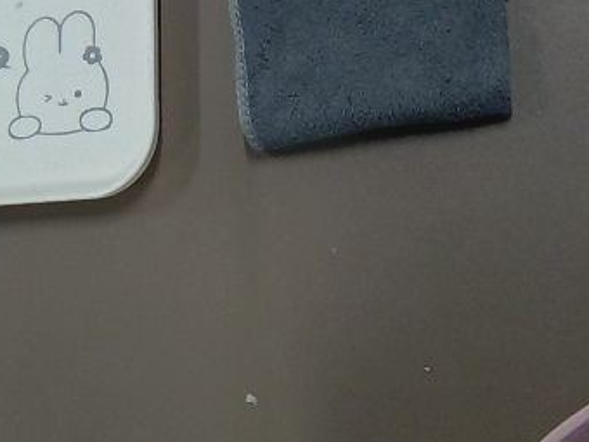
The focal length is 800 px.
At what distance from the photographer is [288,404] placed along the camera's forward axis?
0.366 metres

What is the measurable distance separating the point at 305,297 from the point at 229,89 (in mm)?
108

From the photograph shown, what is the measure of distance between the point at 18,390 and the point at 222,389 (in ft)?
0.368

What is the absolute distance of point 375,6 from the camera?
0.365 m

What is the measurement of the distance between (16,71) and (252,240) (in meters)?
0.160

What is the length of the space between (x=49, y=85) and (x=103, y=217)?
0.076 meters

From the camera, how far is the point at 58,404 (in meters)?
0.404

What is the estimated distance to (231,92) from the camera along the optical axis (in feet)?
1.293

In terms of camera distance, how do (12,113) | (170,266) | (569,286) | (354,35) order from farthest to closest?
(12,113) > (170,266) > (354,35) > (569,286)

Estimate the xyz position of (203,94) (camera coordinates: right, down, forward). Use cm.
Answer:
(-4.4, -6.1, 39.9)

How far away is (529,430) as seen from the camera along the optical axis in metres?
0.331

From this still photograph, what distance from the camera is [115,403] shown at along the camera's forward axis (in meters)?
0.394

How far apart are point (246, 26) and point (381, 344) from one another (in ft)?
0.529

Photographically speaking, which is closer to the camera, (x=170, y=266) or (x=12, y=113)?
(x=170, y=266)

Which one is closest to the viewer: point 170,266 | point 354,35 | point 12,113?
point 354,35

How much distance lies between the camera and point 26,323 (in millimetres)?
415

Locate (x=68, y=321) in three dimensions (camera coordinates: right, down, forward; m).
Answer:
(-0.113, 0.051, 0.408)

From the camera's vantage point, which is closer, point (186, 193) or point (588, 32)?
point (588, 32)

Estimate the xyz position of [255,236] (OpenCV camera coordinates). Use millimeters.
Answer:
(-18, 7, 381)

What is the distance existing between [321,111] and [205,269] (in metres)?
0.094

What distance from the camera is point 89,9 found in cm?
42.3

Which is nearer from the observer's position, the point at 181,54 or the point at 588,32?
the point at 588,32

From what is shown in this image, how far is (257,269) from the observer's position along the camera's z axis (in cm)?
37.9
